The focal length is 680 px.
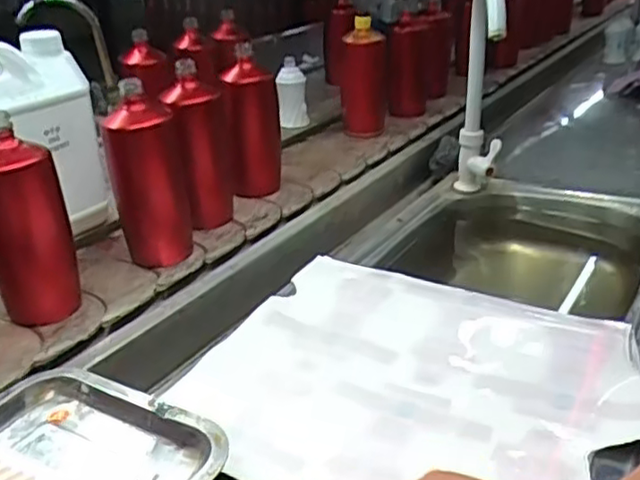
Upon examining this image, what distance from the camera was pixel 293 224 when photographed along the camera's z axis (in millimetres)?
889

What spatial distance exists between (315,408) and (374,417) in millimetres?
51

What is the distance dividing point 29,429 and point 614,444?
0.433 m

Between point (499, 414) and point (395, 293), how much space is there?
18.9 cm

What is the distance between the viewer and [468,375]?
0.579 meters

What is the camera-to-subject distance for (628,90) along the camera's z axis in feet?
4.671

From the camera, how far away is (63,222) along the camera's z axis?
0.686m

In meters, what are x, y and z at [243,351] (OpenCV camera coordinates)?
(-0.071, 0.103, 0.622)

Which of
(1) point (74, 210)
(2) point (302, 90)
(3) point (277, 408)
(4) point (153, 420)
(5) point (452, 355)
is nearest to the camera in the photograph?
(4) point (153, 420)

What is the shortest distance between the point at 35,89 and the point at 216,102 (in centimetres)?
21.4

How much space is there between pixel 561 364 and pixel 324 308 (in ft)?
0.759

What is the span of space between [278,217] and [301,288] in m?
0.217

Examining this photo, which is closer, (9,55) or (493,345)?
(493,345)

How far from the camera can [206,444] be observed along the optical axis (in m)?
0.454

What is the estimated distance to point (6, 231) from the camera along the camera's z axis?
66.5cm

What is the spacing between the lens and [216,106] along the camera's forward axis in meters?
0.877

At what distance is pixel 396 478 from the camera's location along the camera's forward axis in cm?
47.6

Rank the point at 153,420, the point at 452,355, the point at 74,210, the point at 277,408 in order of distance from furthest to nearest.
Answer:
the point at 74,210 → the point at 452,355 → the point at 277,408 → the point at 153,420

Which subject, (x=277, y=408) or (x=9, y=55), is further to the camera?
(x=9, y=55)

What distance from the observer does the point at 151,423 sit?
48.3 centimetres

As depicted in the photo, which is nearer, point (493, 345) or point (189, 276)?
point (493, 345)

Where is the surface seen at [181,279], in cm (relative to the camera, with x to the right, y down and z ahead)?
(-15.4, 4.4, 75.1)

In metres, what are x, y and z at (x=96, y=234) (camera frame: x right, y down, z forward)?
(-0.300, -0.008, 0.904)
